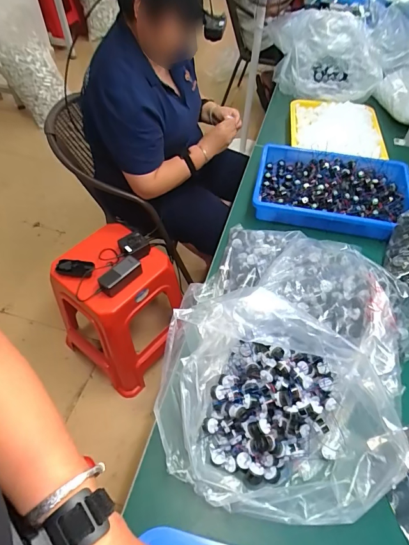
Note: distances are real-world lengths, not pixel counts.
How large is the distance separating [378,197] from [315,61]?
831mm

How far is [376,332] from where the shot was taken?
57.4 centimetres

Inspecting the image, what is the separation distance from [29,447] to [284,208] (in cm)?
69.6

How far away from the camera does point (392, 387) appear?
541 millimetres

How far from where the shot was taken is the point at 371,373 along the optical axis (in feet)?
1.79

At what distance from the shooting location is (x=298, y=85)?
1.29 metres

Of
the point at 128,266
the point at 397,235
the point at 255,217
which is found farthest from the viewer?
the point at 128,266

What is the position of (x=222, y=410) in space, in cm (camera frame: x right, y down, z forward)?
(2.8, 22.1, 56.1)

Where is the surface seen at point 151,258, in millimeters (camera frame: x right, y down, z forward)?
(-175, -46, 1164)

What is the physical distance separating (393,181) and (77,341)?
3.903 ft

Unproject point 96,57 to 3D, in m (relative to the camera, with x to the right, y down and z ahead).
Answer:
(-0.301, -0.600, 1.006)

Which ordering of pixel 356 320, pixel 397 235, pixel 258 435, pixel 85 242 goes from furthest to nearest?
1. pixel 85 242
2. pixel 397 235
3. pixel 356 320
4. pixel 258 435

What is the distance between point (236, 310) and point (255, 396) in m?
0.14

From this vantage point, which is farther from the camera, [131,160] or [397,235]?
[131,160]

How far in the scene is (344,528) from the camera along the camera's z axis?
0.51 metres

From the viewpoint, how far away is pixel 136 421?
130.2 centimetres

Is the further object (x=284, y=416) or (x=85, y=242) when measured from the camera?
(x=85, y=242)

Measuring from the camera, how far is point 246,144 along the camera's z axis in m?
2.62

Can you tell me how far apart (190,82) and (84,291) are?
2.549 feet

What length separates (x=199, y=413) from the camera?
0.54 m

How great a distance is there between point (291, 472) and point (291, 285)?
278 mm

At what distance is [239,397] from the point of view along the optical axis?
0.54 metres
